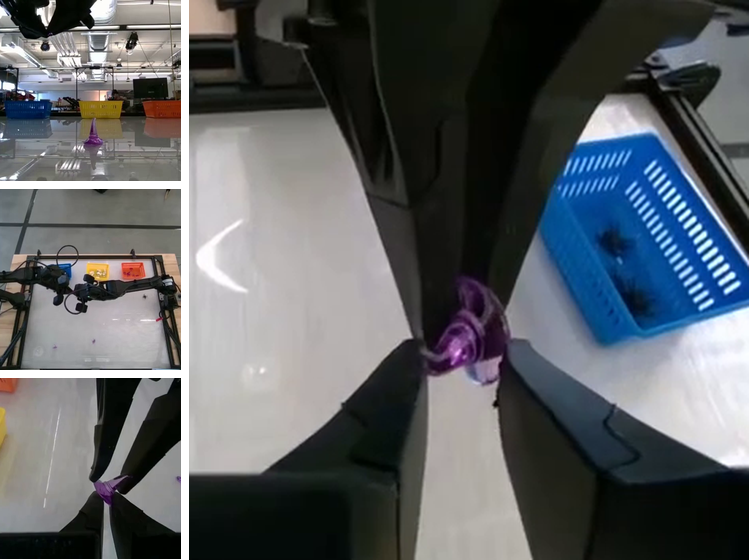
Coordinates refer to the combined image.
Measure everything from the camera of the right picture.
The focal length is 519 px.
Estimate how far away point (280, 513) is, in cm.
3.4
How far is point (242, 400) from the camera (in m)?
0.304
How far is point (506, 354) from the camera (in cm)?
10.0
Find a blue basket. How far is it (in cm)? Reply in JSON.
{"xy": [681, 238], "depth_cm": 39.2}
